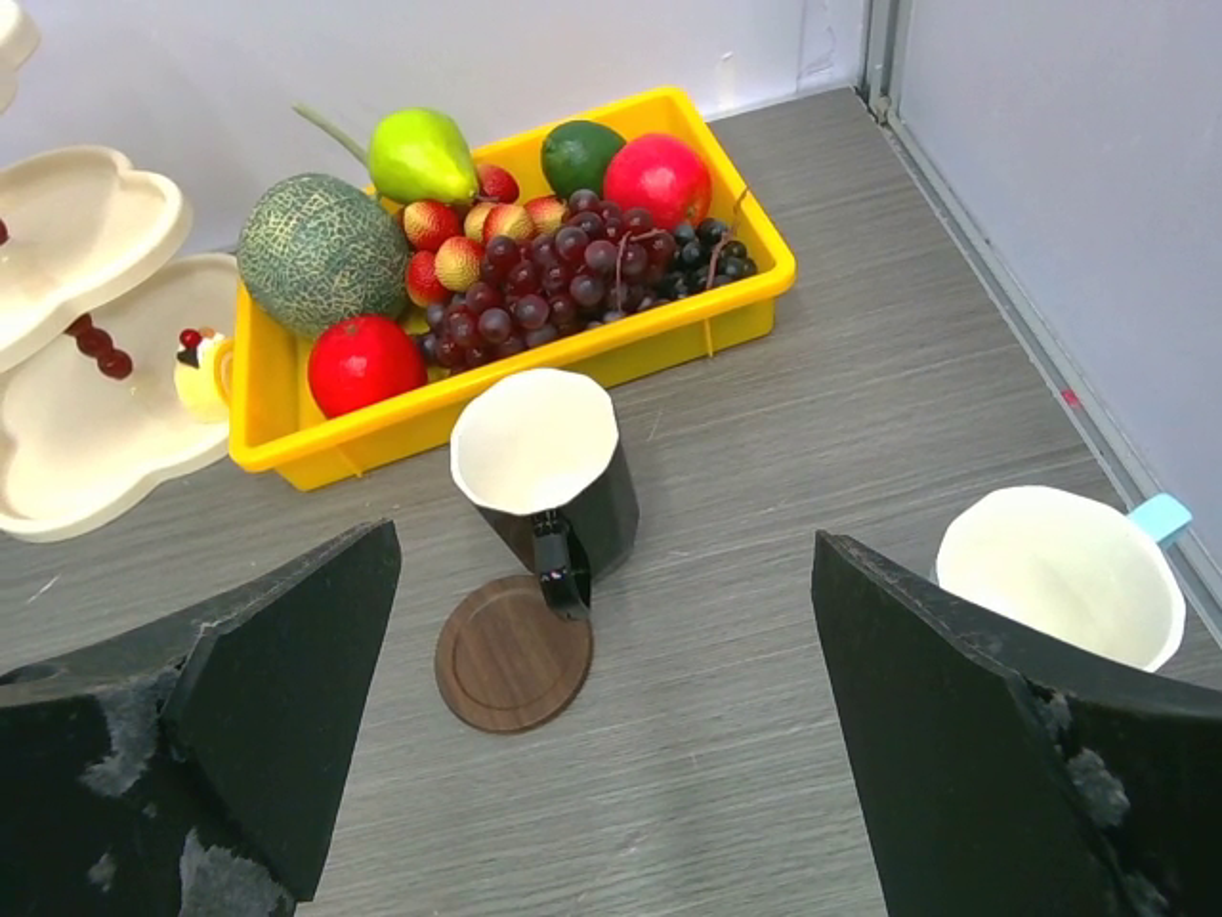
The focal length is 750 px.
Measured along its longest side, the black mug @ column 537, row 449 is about 117 millimeters.
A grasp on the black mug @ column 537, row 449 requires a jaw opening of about 74 millimeters.
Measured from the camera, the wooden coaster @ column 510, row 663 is 406 millimeters away.
